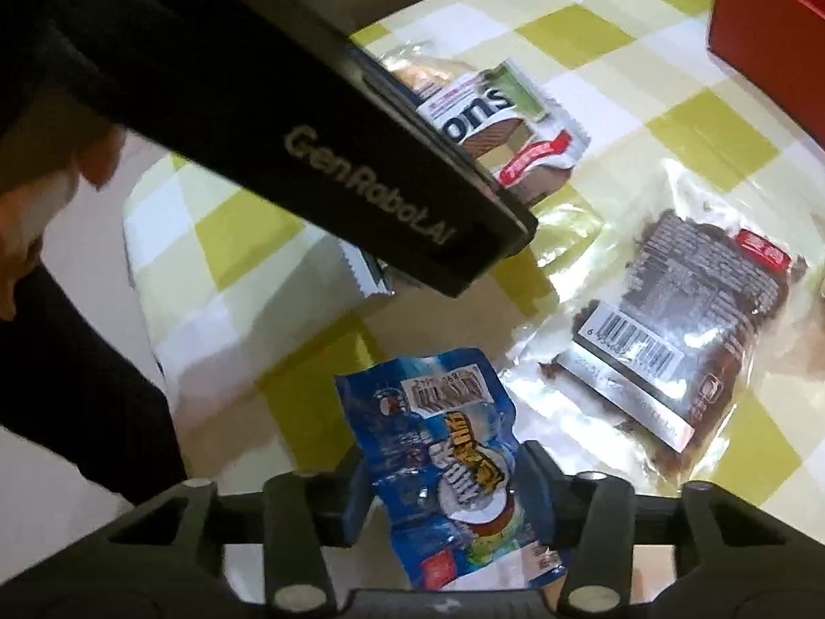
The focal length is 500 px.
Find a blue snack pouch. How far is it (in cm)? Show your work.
Pixel: (432, 424)
Edge pixels: (381, 498), (516, 457)
Apparent size = √((516 − 381)² + (498 − 457)²) = 141 px
True size ≈ 3.7 cm
Depth = focal length × true size / apparent size = 500 × 3.7 / 141 = 13.1 cm
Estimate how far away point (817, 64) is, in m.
0.170
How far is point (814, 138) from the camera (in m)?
0.201
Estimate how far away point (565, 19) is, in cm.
26.1
